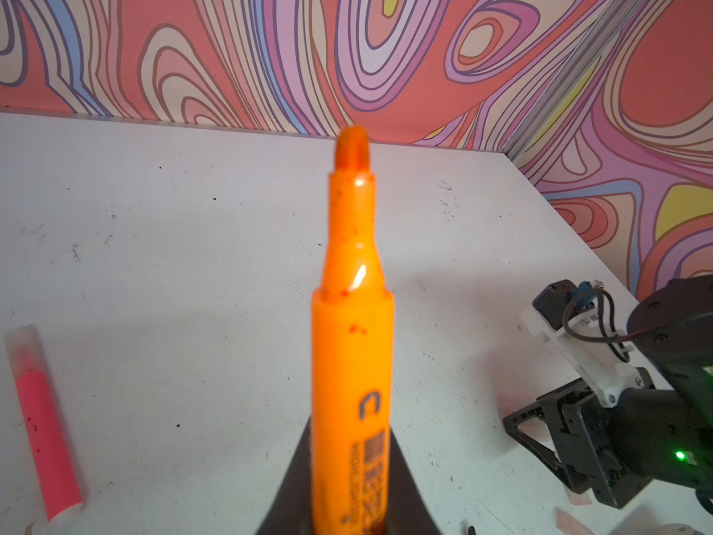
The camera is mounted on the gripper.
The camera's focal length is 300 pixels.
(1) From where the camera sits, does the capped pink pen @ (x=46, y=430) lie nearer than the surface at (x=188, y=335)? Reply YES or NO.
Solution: YES.
